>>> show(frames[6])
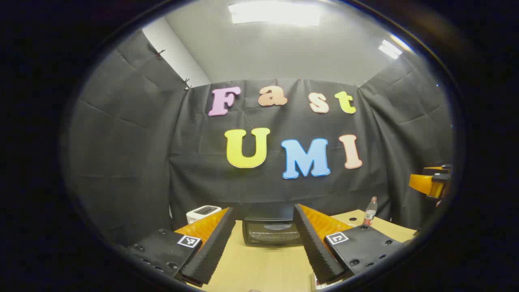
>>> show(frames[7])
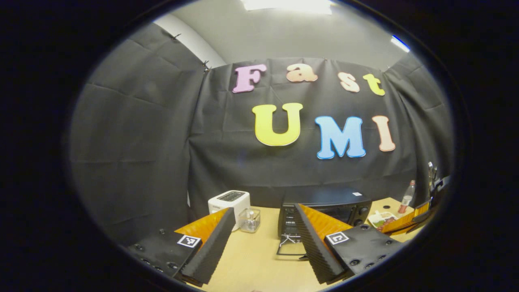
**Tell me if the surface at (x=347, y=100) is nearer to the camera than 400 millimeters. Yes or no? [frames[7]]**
No.

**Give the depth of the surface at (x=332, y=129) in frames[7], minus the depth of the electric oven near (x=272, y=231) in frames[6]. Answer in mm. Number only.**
319

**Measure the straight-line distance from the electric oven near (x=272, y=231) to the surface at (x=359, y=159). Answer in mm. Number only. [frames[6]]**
938

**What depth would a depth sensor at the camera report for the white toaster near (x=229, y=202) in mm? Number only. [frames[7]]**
502

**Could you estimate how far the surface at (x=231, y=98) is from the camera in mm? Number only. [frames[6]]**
1172

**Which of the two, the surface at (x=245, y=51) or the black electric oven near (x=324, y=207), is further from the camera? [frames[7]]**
surface at (x=245, y=51)

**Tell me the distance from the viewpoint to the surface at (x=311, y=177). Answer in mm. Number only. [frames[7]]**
778

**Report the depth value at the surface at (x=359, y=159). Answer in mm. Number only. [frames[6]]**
863

